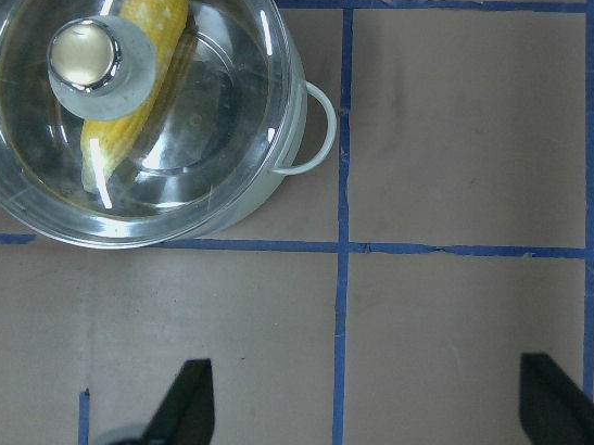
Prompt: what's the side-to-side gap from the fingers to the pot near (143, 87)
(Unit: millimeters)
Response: left: 130 millimeters

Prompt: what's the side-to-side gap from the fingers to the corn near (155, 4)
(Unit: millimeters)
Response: left: 149 millimeters

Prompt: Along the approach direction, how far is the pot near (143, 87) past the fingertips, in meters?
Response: 0.173 meters

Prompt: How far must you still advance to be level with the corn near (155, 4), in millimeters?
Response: 256 millimeters

